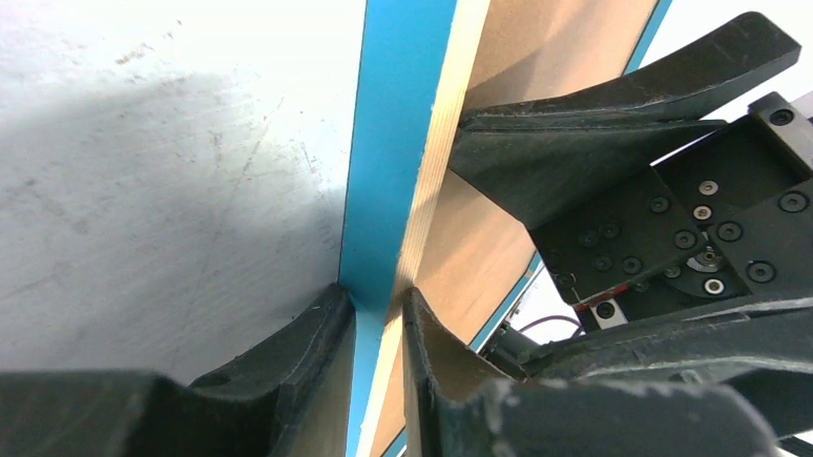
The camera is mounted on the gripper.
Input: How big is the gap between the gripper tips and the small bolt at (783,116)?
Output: I'd put it at 15.3 centimeters.
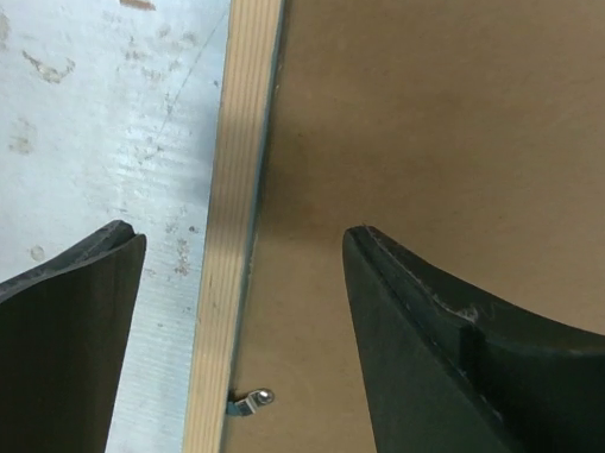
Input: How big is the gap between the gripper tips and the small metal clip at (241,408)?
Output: I'd put it at 10.3 centimeters.
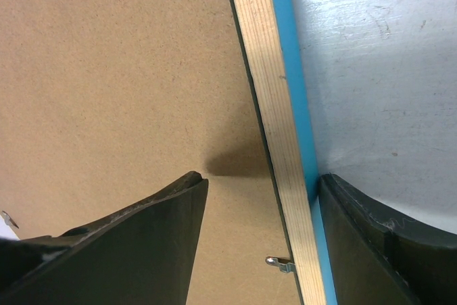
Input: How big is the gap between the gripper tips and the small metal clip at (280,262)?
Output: I'd put it at 6.2 centimeters.
